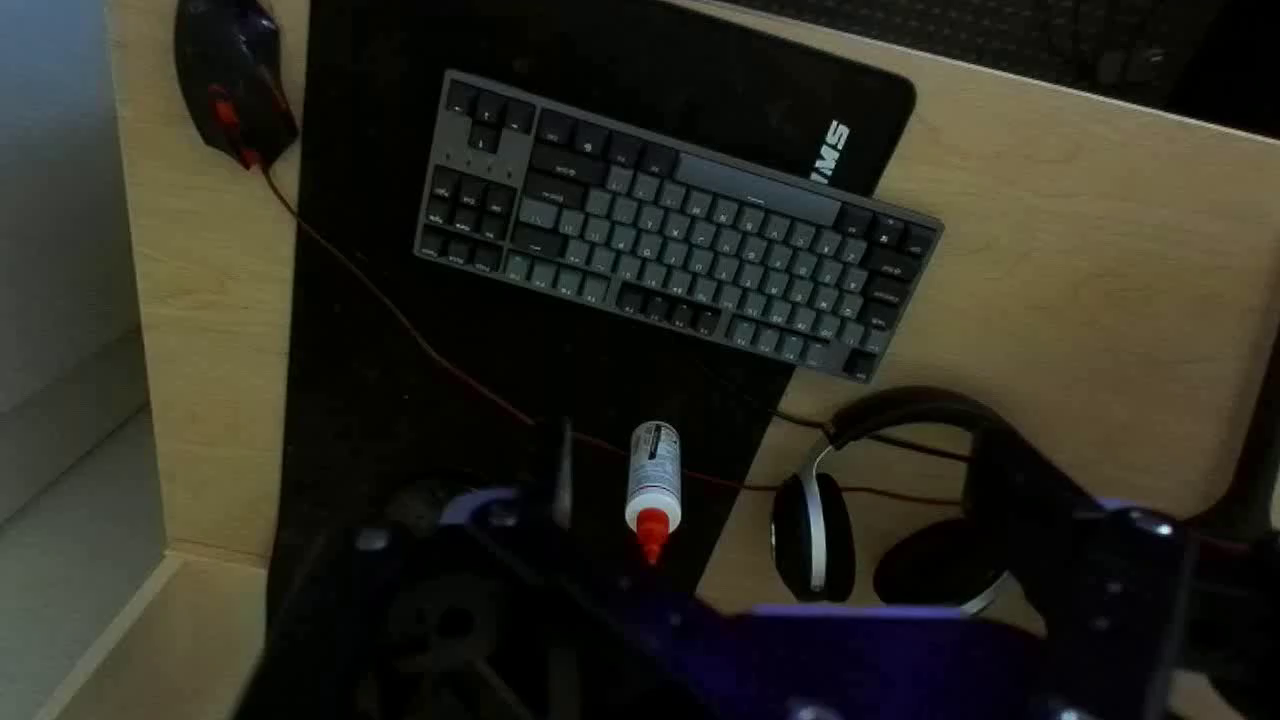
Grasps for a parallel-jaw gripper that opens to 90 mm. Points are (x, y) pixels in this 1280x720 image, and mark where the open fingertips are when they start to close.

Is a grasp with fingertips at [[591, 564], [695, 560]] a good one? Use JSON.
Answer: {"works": false, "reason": "misses"}

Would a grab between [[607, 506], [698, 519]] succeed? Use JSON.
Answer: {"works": true}

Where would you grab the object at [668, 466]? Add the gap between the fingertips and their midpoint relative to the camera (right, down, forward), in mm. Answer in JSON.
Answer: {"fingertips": [[600, 513], [709, 506]], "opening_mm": 83, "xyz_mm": [11, 110, 552]}

